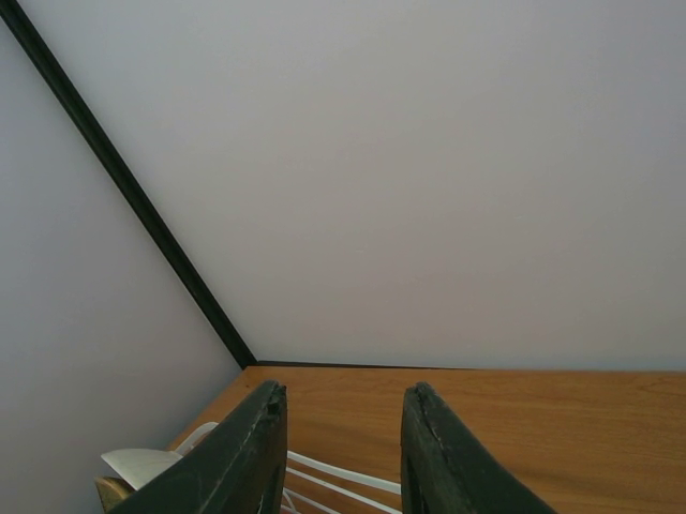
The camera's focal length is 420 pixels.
120 cm: is pixel [150, 443] farther than that from the camera? Write 1 for yes and 0 for no. Answer: 0
Let me know the depth of pixel [125, 115]. Report lengths in centimeters. Just the number. Answer: 71.2
depth of pixel [584, 48]
Report lengths in centimeters. Just the number. Answer: 31.6
From this vantage point, how far off is pixel [460, 342]? Report lengths in centimeters. Just the number. Answer: 54.5
farther from camera: pixel [446, 285] or pixel [510, 89]? Answer: pixel [446, 285]
